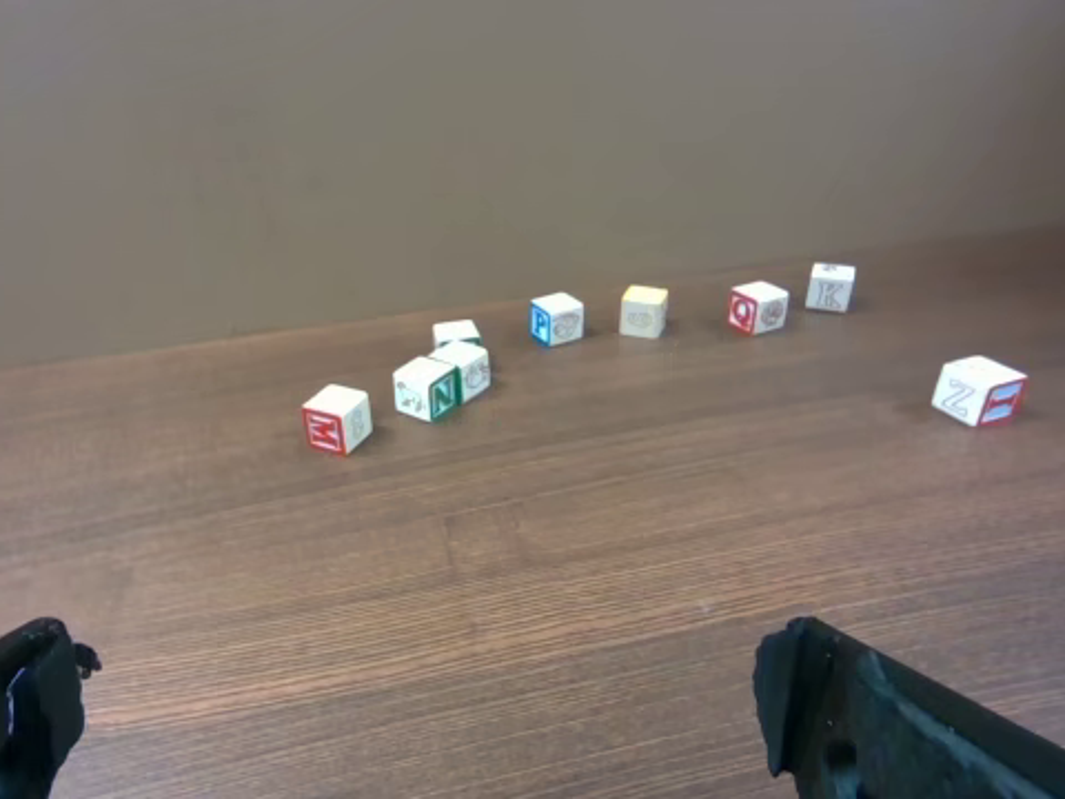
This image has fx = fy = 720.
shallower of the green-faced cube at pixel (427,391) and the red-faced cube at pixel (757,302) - The green-faced cube
